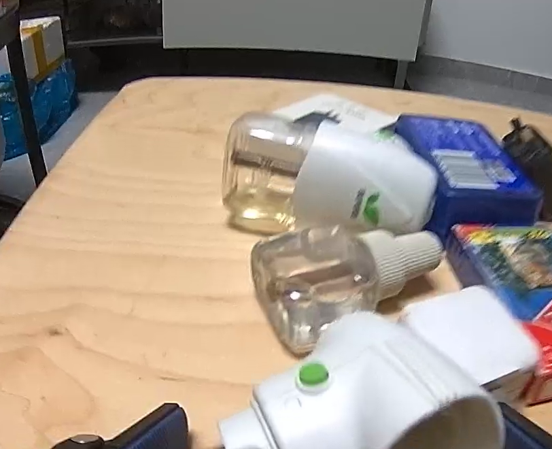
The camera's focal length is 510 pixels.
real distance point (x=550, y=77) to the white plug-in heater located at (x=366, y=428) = 1.684 m
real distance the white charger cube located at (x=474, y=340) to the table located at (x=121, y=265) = 0.143 m
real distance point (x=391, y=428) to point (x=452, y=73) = 1.575 m
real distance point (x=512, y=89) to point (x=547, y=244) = 1.490 m
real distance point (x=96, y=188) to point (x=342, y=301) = 0.155 m
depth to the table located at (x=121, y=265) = 0.209 m
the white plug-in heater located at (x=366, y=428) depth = 0.105 m
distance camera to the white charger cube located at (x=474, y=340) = 0.143 m
